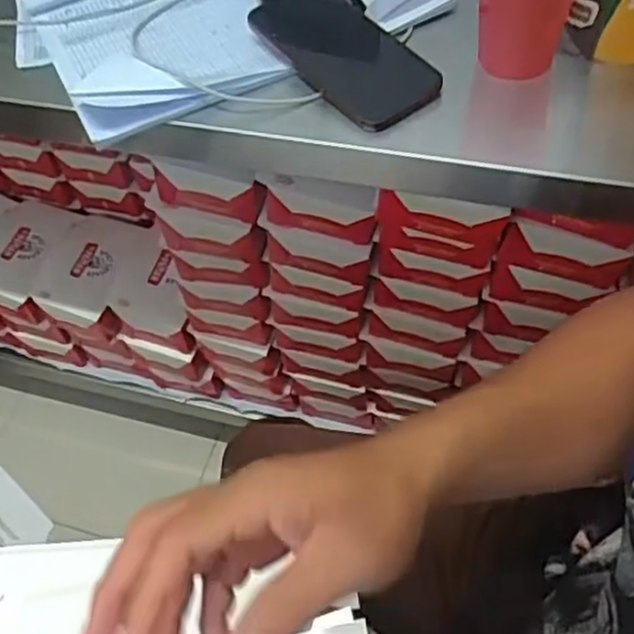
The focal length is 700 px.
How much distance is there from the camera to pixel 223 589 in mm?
356

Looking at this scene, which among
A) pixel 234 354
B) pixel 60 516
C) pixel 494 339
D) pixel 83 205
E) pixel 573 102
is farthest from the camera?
pixel 60 516

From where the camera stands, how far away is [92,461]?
1.28 meters

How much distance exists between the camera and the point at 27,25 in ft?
1.98

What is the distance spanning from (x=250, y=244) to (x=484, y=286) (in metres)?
0.25

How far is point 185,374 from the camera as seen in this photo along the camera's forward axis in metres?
1.06

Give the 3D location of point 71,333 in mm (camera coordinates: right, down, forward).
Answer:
(-374, 24, 1065)

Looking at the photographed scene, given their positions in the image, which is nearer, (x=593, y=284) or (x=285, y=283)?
(x=593, y=284)

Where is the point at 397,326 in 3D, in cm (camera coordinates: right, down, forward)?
(9.5, 1.0, 82.5)

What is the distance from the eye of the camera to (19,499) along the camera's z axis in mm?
1239

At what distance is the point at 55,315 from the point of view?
1.03 meters

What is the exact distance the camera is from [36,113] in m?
0.56

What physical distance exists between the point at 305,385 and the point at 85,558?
0.45 metres

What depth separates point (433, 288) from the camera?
0.75 metres

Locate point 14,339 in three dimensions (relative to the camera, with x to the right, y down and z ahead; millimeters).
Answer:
(-498, 35, 1152)

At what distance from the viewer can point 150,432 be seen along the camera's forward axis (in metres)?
1.29

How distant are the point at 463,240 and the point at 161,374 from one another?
1.984 ft

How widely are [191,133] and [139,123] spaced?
0.04 meters

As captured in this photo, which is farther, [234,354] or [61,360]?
[61,360]

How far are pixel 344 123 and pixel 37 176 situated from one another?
2.464ft

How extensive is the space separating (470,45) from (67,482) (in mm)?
1034

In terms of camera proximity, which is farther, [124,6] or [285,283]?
[285,283]

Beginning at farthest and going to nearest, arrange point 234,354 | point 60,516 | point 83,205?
point 60,516 → point 83,205 → point 234,354
